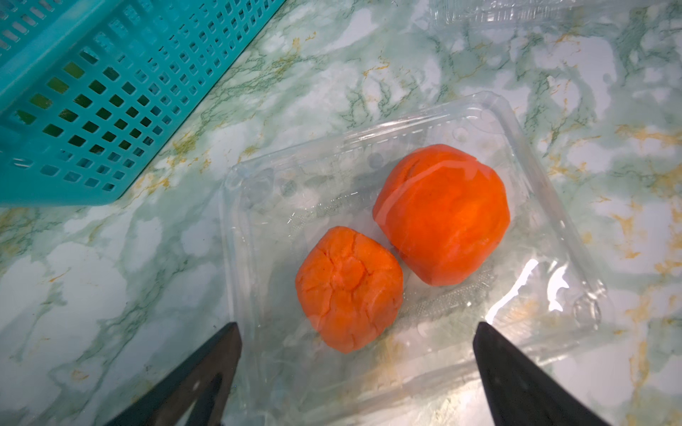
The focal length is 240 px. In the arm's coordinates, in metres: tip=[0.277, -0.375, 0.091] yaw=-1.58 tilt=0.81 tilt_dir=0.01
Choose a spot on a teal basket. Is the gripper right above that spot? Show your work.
Teal basket: at (110, 68)
Where the gripper would land: (354, 323)
Gap right in the image ≈ -0.148 m
Gap up in the image ≈ 0.138 m
Image right, in the arm's axes = (cos(yaw), sin(yaw)) = (cos(-1.58), sin(-1.58)) = (-0.009, -1.000)
Image up, in the arm's axes = (-sin(yaw), cos(yaw)) = (1.000, -0.009)
Move = gap right × image right + gap up × image up = -0.148 × (-0.009, -1.000) + 0.138 × (1.000, -0.009) = (0.139, 0.147) m
New position = tip + move = (0.277, -0.375) + (0.139, 0.147) = (0.416, -0.228) m
Length of the move = √(0.139² + 0.147²) = 0.202 m
Lined up (within 0.02 m)? 0.202 ≥ 0.02, so no
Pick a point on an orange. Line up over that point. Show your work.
Orange: at (349, 277)
Where the gripper would land: (354, 323)
Gap right in the image ≈ -0.002 m
Gap up in the image ≈ 0.022 m
Image right, in the arm's axes = (cos(yaw), sin(yaw)) = (cos(-1.58), sin(-1.58)) = (-0.009, -1.000)
Image up, in the arm's axes = (-sin(yaw), cos(yaw)) = (1.000, -0.009)
Move = gap right × image right + gap up × image up = -0.002 × (-0.009, -1.000) + 0.022 × (1.000, -0.009) = (0.022, 0.002) m
New position = tip + move = (0.277, -0.375) + (0.022, 0.002) = (0.299, -0.373) m
Length of the move = √(0.022² + 0.002²) = 0.022 m
Lined up already (within 0.02 m)? 0.022 ≥ 0.02, so no
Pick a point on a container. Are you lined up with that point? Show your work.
Container: at (309, 188)
Where the gripper would land: (354, 323)
Gap right in the image ≈ -0.037 m
Gap up in the image ≈ 0.091 m
Image right, in the arm's axes = (cos(yaw), sin(yaw)) = (cos(-1.58), sin(-1.58)) = (-0.009, -1.000)
Image up, in the arm's axes = (-sin(yaw), cos(yaw)) = (1.000, -0.009)
Move = gap right × image right + gap up × image up = -0.037 × (-0.009, -1.000) + 0.091 × (1.000, -0.009) = (0.091, 0.036) m
New position = tip + move = (0.277, -0.375) + (0.091, 0.036) = (0.368, -0.339) m
Length of the move = √(0.091² + 0.036²) = 0.098 m
Lined up (within 0.02 m)? 0.098 ≥ 0.02, so no
